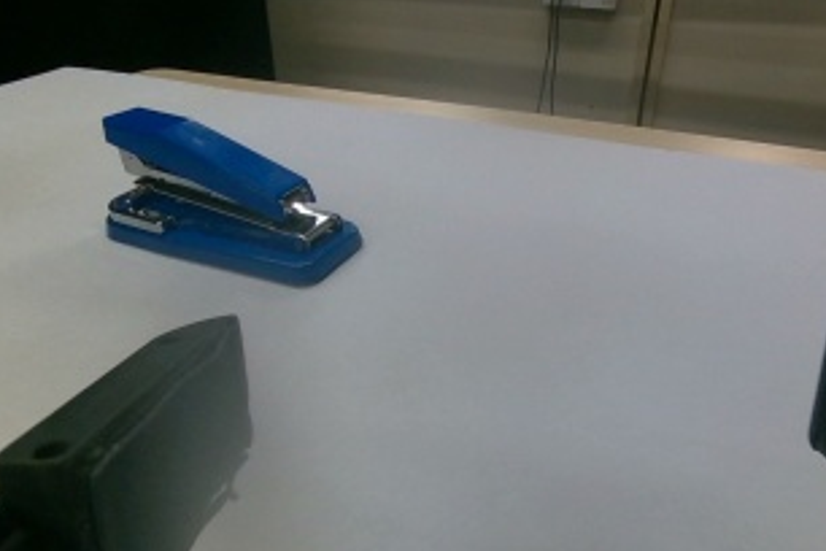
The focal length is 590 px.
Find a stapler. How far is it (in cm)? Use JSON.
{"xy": [219, 209], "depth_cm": 28.0}
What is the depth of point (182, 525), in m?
0.07
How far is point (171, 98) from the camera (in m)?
0.50
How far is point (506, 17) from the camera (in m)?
1.42
